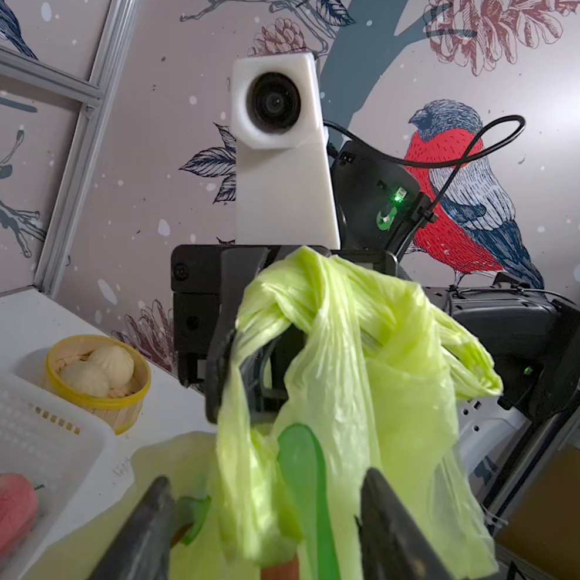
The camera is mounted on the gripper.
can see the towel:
no
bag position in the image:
357,384
